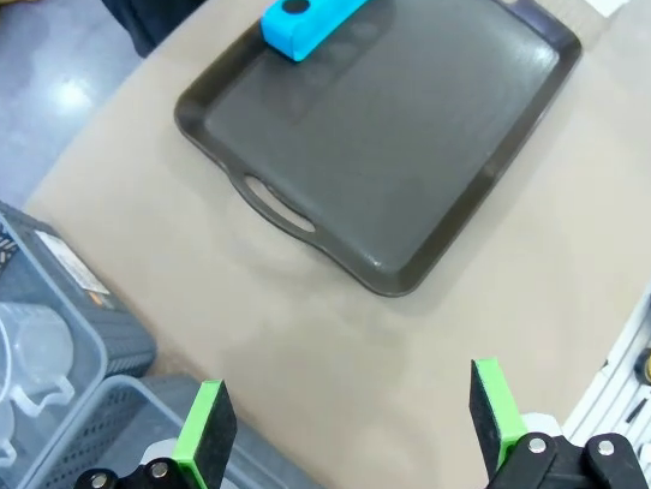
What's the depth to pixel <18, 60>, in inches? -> Pixel <18, 60> sits about 57.0 in away.
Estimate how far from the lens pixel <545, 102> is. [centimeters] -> Estimated at 40.2 cm.
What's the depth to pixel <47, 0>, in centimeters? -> Close to 149.5 cm.
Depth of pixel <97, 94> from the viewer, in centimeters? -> It's 141.8 cm away.
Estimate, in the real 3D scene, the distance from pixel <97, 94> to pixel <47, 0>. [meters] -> 0.713 m or so.
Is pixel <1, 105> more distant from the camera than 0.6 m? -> Yes.
